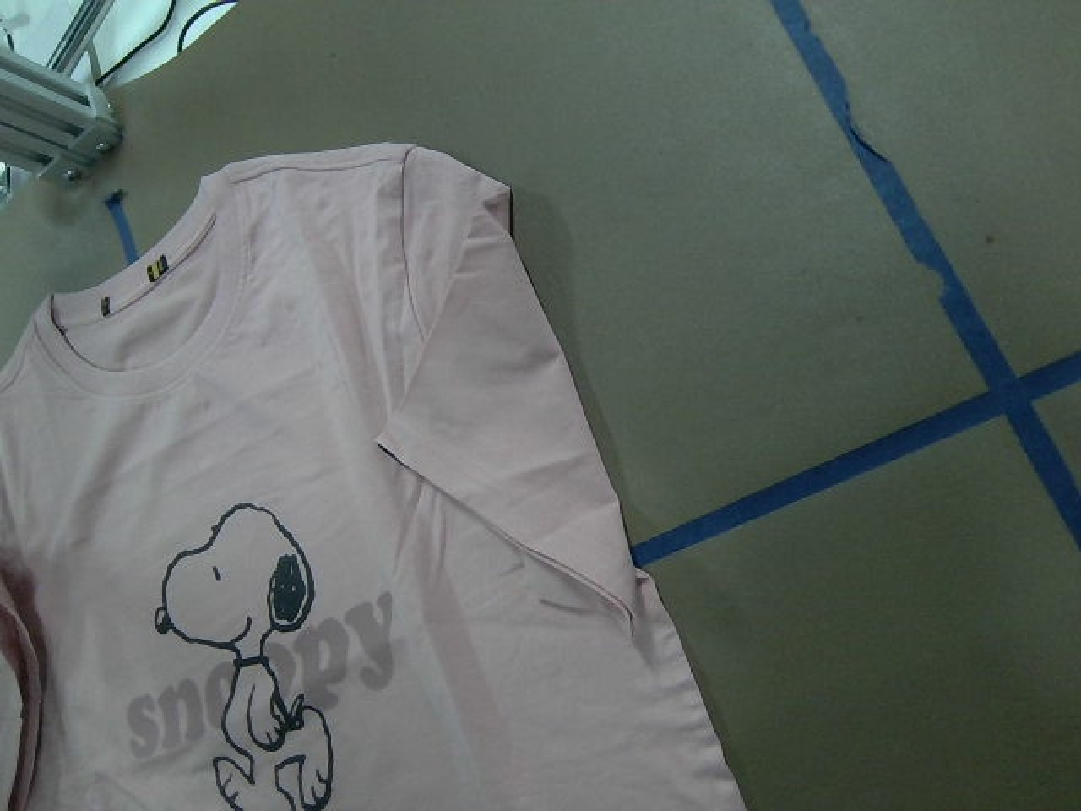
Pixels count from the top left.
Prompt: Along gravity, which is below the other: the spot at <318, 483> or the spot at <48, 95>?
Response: spot at <318, 483>

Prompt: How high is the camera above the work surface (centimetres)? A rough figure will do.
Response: 34

